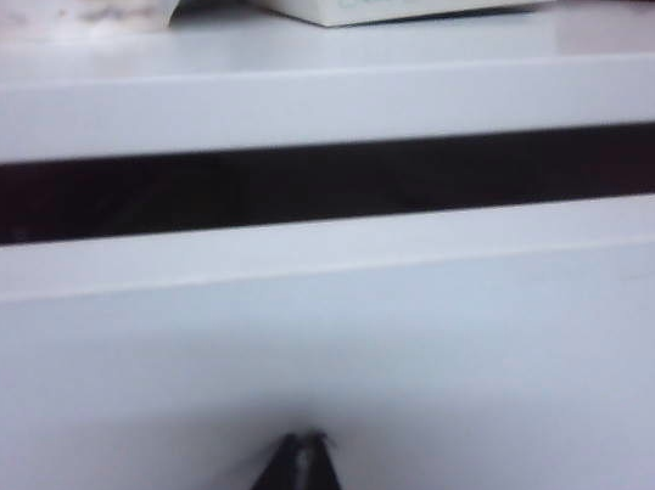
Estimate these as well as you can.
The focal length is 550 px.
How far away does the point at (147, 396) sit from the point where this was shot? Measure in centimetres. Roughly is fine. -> Approx. 11 cm
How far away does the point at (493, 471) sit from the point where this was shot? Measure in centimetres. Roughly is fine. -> Approx. 13 cm
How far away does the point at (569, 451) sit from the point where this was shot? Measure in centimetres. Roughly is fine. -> Approx. 13 cm
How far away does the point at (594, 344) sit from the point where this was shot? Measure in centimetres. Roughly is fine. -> Approx. 12 cm
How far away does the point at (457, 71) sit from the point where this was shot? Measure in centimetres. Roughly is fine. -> Approx. 14 cm
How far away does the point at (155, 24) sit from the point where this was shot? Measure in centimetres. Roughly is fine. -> Approx. 20 cm
